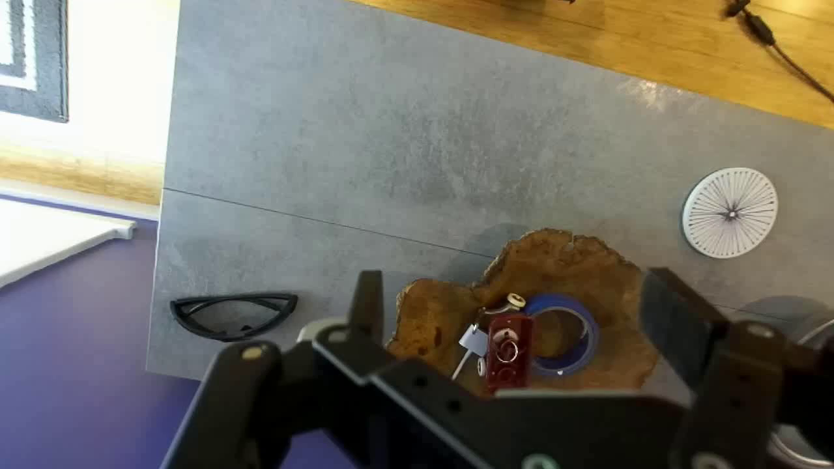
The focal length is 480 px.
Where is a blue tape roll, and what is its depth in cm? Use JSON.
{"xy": [586, 351], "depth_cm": 52.7}
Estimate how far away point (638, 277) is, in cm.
50.8
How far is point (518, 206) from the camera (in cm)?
52.3
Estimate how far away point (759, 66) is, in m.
1.23
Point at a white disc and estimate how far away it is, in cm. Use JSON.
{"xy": [730, 212], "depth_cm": 52.9}
